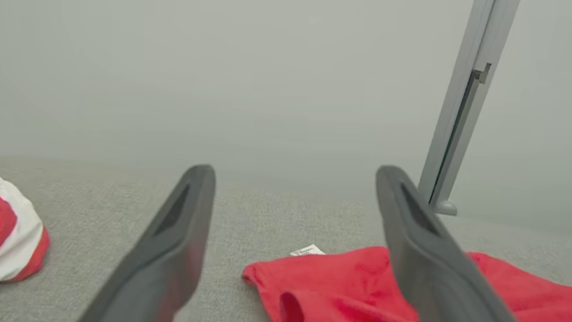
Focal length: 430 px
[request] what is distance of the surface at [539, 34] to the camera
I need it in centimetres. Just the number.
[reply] 64.6
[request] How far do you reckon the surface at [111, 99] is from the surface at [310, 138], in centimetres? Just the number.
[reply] 35.6
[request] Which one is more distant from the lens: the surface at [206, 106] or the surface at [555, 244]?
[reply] surface at [206, 106]
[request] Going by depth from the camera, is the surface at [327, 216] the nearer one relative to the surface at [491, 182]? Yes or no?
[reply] Yes.
